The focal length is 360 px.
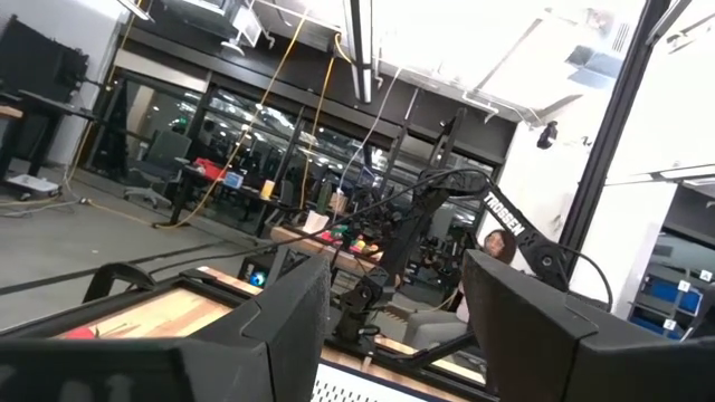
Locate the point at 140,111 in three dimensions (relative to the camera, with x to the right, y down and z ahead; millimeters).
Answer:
(-2890, -1226, 4694)

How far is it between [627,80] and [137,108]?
5349 millimetres

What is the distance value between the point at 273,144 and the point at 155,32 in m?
2.163

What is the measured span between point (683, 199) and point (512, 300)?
4602 millimetres

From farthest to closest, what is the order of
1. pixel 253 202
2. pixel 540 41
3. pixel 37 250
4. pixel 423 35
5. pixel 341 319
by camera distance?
pixel 253 202 → pixel 423 35 → pixel 540 41 → pixel 37 250 → pixel 341 319

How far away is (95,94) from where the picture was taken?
13.867ft

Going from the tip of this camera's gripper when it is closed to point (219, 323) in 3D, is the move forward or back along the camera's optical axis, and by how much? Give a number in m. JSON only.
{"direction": "back", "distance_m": 0.045}

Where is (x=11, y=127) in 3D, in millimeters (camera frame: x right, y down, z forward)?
(-3182, -701, 3265)

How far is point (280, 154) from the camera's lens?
4661mm

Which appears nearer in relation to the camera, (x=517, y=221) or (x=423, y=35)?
(x=517, y=221)

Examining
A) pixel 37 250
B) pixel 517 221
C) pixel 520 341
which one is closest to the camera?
pixel 520 341

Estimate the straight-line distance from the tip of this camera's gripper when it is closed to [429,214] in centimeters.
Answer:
64.6

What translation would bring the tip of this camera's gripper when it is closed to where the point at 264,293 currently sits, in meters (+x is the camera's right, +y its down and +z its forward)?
(-0.031, 0.000, -0.033)

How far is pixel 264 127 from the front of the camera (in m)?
4.695

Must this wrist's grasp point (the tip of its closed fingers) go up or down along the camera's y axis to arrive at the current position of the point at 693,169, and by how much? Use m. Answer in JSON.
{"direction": "up", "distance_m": 0.283}

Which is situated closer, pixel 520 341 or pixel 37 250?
pixel 520 341

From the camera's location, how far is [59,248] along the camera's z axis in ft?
8.908

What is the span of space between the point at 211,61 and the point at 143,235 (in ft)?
7.882

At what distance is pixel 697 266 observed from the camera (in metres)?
3.447

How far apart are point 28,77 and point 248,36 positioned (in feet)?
7.382

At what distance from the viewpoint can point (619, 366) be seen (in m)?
0.049

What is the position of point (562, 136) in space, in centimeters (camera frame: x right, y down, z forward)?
(203.6, -68.8, 363.7)

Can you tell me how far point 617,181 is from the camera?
10.111ft

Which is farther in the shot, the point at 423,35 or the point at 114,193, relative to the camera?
the point at 114,193

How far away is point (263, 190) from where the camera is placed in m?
3.976

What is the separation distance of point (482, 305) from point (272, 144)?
4.807m

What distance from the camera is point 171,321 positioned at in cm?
59.8
